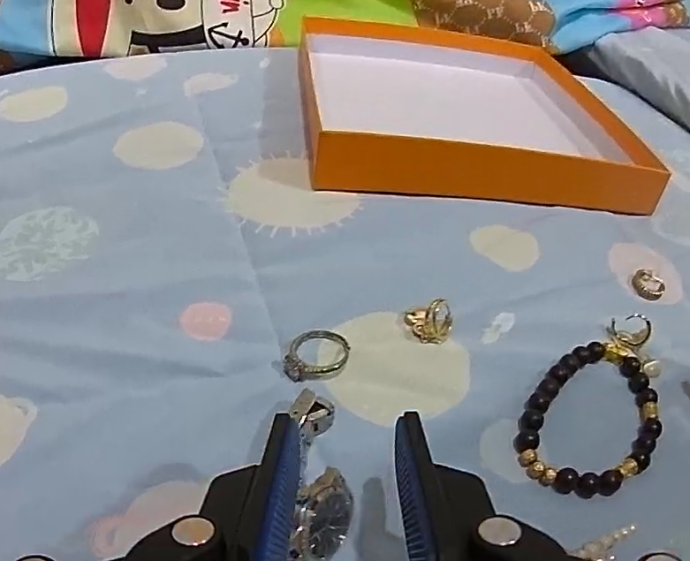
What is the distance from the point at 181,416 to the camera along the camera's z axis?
0.163 metres

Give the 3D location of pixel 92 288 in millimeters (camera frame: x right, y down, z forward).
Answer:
(-98, 3, 196)

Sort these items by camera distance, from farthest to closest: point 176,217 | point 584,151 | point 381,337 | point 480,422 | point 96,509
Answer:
point 584,151
point 176,217
point 381,337
point 480,422
point 96,509

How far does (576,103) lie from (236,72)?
0.812ft

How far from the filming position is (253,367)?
180 mm

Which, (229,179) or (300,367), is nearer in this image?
(300,367)

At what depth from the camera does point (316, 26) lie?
1.256 feet

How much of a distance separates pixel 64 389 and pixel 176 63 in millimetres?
278

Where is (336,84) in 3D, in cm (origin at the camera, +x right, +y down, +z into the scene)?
(-0.6, -13.5, 36.0)

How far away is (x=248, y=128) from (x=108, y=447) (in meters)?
0.202

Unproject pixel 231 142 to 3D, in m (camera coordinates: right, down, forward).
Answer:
(-0.061, -0.075, 0.285)

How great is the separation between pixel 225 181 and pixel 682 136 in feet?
1.320

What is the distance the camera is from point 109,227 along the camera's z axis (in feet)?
0.732

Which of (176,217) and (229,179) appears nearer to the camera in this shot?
(176,217)

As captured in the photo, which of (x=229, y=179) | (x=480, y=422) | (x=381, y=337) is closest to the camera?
(x=480, y=422)

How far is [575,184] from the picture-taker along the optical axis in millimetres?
268

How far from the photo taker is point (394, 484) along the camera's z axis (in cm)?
15.4

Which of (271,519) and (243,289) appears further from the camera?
(243,289)

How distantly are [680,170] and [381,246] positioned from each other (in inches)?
10.84

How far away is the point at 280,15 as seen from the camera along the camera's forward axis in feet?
1.515

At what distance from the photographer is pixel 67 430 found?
0.151 meters

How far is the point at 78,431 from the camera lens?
15.1 centimetres

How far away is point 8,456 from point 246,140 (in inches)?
7.99
